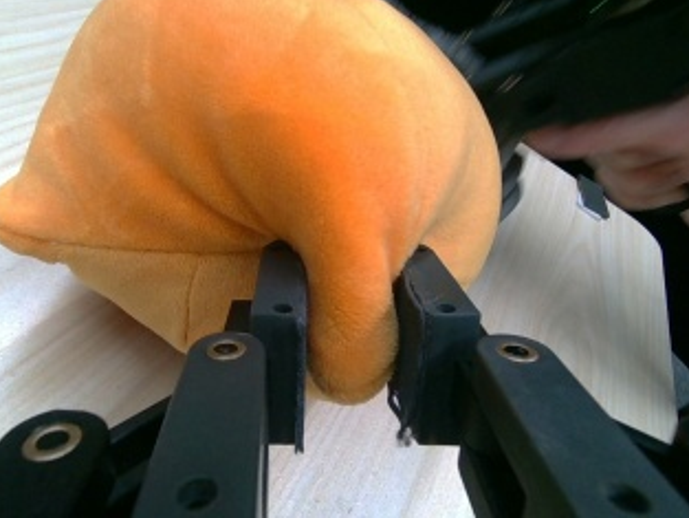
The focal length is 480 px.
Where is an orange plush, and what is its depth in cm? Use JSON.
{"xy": [278, 133], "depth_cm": 7.7}
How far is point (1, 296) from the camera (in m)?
0.148
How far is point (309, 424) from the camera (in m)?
0.159
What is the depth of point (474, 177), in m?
0.096
